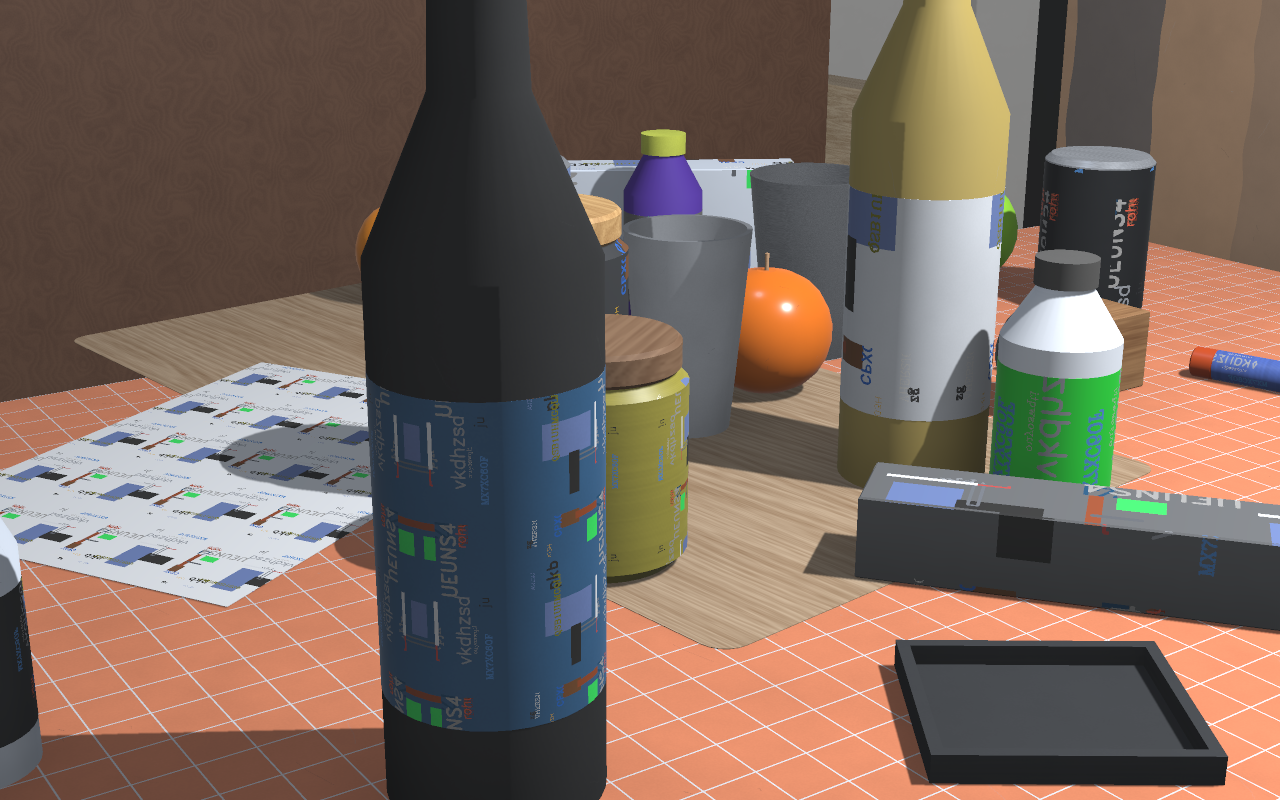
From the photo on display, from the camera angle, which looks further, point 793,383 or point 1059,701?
point 793,383

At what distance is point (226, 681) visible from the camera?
64.8 centimetres

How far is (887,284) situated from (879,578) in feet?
0.499

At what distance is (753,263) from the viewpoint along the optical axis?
3.871 feet

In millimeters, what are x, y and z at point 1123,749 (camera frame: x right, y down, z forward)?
(167, 121, 579)

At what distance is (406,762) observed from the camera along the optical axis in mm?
548

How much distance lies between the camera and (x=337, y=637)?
68.5 centimetres

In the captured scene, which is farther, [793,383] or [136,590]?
[793,383]

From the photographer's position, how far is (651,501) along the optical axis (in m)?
0.724

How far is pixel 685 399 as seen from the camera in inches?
28.75

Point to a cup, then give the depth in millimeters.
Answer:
[694, 300], 886 millimeters

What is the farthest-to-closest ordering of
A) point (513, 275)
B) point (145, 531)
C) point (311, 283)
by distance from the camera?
point (311, 283) → point (145, 531) → point (513, 275)

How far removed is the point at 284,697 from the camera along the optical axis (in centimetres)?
63.6

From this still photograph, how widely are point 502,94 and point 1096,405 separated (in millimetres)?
393

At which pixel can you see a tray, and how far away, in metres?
(1054, 714), 0.619 metres

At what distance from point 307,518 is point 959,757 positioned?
36.1 cm

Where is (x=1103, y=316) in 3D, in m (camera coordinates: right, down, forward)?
(0.216, -0.039, 0.779)

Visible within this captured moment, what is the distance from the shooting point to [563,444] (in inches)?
20.15

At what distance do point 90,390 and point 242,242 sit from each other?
1.367 feet
